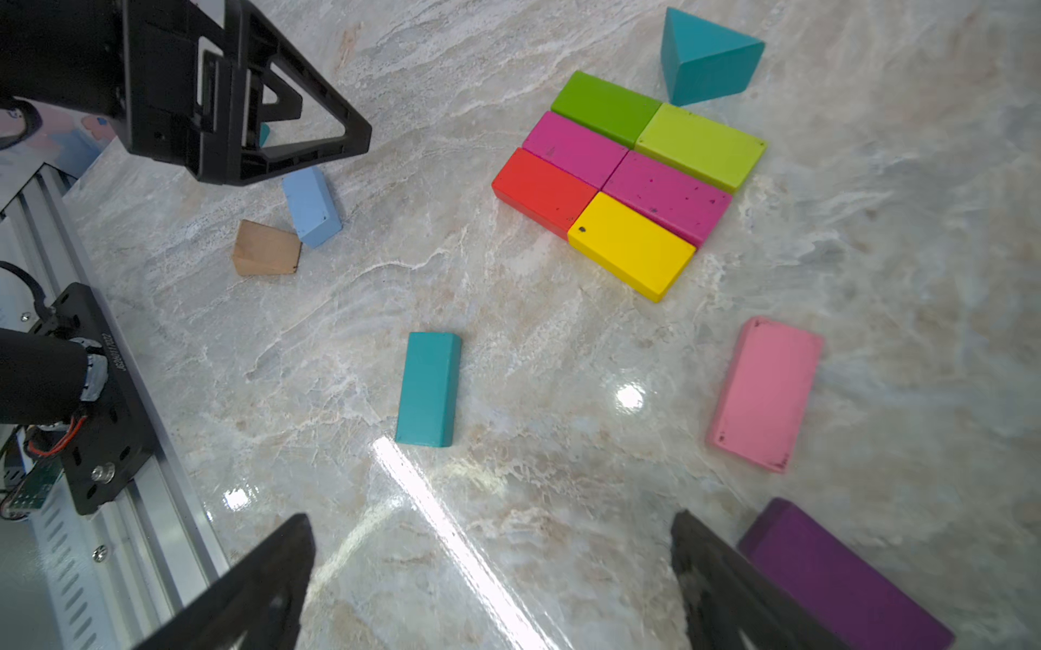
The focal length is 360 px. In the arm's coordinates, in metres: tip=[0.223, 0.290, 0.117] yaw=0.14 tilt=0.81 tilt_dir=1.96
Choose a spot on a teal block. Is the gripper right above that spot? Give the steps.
Teal block: pixel (428, 388)
Where the gripper would land: (550, 493)
Gap right in the picture ≈ -0.067 m
Gap up in the picture ≈ 0.051 m
Picture right, in the arm's axes = (cos(yaw), sin(yaw)) = (cos(0.14), sin(0.14)) = (0.990, 0.140)
Picture up, in the arm's axes = (-sin(yaw), cos(yaw)) = (-0.140, 0.990)
Move = gap right · picture right + gap up · picture up = -0.067 · (0.990, 0.140) + 0.051 · (-0.140, 0.990) = (-0.073, 0.041) m
Goal = tip + move = (0.223, 0.290) + (-0.073, 0.041) = (0.150, 0.331) m
Length of the move = √((-0.073)² + 0.041²) = 0.084 m
Lined up (within 0.02 m)? 0.084 ≥ 0.02, so no
